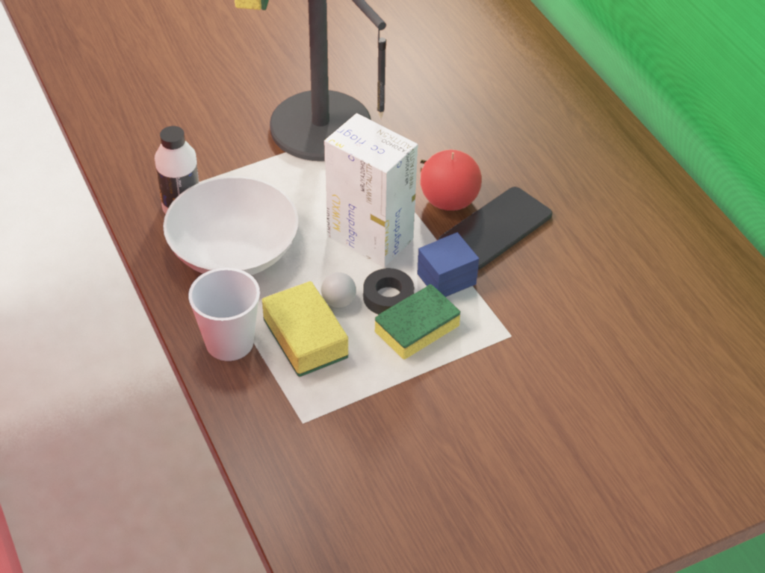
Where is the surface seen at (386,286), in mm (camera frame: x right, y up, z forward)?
(5, 0, 1625)

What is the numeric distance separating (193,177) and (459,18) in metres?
0.553

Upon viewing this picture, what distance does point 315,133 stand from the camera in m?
1.793

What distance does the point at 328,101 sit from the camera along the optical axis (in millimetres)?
1780

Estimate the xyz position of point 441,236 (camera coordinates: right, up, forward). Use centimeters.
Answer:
(7.4, 6.3, 167.4)

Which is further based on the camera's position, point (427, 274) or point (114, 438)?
point (114, 438)

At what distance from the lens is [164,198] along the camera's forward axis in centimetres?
168.1

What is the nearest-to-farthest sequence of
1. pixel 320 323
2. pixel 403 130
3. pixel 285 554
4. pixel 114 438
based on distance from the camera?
pixel 285 554
pixel 320 323
pixel 403 130
pixel 114 438

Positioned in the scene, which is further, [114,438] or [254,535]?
[114,438]

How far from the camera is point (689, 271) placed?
5.417ft

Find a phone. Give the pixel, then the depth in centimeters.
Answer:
[501, 224], 169.0 centimeters

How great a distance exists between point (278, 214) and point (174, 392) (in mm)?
1089

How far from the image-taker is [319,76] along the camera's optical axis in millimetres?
1738

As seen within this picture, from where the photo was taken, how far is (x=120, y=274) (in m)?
2.891

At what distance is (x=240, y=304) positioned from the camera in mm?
1553

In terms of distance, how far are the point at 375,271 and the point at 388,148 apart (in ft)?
0.518

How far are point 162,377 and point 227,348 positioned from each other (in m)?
1.215

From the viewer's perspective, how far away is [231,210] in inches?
66.59

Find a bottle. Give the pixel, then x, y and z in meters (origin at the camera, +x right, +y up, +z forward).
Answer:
(175,166), at (-0.256, 0.149, 1.635)
